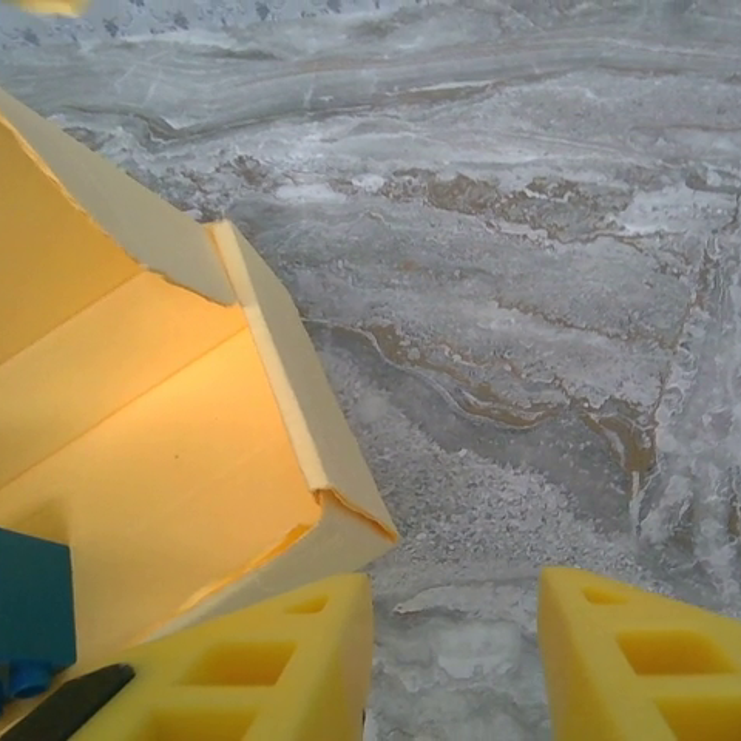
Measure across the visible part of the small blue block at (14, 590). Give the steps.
Actual size: about 4.5 cm
Edges: (14, 531), (14, 700)
Apparent size = 700 - 531 = 169 px
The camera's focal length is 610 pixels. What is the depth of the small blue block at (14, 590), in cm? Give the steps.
Depth = focal length * actual size / apparent size = 610 * 4.5 / 169 = 16.2 cm
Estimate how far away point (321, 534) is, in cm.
14.3
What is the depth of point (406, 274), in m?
0.267
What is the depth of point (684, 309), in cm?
24.1
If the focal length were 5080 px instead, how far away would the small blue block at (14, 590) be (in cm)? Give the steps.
Depth = focal length * actual size / apparent size = 5080 * 4.5 / 169 = 135.3 cm
